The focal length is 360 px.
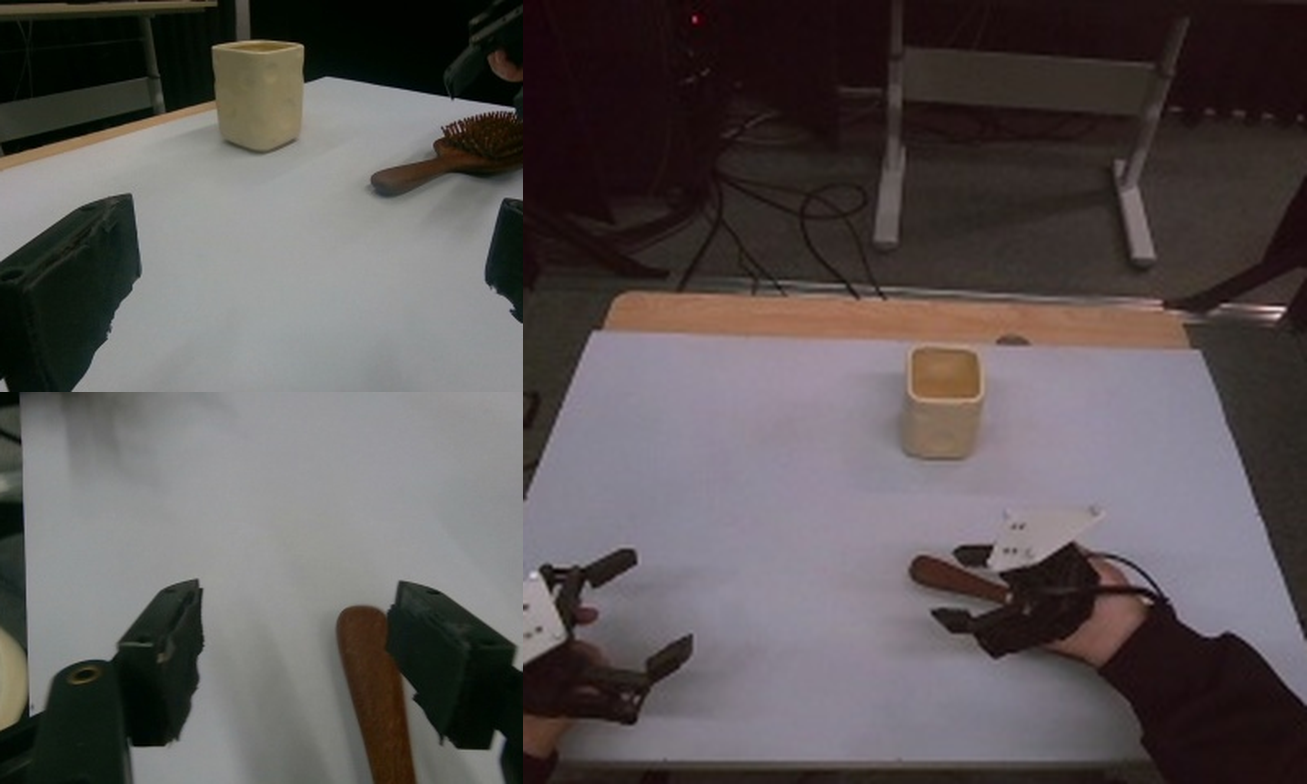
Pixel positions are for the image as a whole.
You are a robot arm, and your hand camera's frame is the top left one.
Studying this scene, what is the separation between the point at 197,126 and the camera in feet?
1.62

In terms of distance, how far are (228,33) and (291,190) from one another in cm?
241.1

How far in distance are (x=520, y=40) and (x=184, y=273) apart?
0.34 meters

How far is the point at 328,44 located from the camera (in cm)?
143.0

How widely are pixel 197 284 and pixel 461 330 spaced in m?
0.16

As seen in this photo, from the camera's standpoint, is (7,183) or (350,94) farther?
(350,94)

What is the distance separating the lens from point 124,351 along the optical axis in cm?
18.7

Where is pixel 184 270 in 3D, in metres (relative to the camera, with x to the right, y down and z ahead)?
(-0.052, 0.050, 0.240)

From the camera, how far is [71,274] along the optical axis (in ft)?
0.23

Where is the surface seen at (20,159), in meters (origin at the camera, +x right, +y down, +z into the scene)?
(-0.300, -0.046, 0.456)

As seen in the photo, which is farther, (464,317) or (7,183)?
(7,183)

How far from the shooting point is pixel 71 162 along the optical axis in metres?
0.40

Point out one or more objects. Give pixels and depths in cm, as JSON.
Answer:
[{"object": "brown wooden hairbrush", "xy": [464, 155], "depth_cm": 35.3}, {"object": "cup", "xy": [258, 94], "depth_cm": 36.7}]

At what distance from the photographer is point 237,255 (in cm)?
25.2

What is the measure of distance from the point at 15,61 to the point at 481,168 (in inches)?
75.25

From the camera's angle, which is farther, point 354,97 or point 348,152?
point 354,97

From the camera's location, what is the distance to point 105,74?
6.222ft

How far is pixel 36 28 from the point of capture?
1.61m
